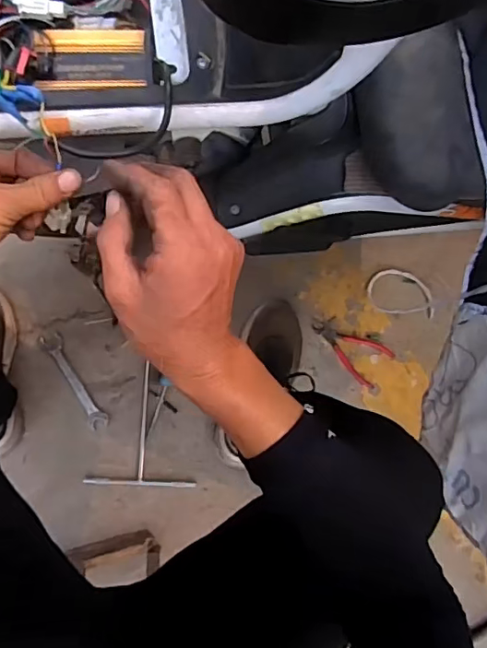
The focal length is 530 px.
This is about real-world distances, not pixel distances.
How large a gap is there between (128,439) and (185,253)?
2.296ft

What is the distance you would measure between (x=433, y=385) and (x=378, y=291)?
10.43 inches

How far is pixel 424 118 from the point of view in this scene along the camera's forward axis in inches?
21.70

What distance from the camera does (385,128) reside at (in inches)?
21.12

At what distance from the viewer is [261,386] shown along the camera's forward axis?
1.193 ft

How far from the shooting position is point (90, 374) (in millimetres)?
943

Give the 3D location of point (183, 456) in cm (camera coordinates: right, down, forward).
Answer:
(-10.5, 23.0, 93.6)

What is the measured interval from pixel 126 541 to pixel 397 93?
79.6cm

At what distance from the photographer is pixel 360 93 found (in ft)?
1.829

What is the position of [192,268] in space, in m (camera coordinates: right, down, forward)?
(-0.029, -0.031, 0.299)

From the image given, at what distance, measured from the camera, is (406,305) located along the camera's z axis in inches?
37.50

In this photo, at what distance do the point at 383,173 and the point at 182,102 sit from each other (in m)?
0.234

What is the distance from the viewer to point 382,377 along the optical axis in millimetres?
968

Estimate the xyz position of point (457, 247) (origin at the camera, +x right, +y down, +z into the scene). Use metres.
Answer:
(0.399, -0.142, 0.968)

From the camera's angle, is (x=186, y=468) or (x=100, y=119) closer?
(x=100, y=119)

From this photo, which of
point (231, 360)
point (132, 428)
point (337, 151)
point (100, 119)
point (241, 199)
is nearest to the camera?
point (231, 360)

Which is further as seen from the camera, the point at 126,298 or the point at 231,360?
the point at 231,360

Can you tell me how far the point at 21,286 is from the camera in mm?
955

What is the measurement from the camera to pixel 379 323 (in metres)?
0.977

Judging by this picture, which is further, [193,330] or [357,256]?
[357,256]

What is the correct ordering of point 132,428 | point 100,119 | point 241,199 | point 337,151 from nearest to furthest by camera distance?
point 100,119
point 337,151
point 241,199
point 132,428

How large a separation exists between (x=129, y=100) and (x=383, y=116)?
0.867 feet

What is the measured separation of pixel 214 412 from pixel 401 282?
709mm
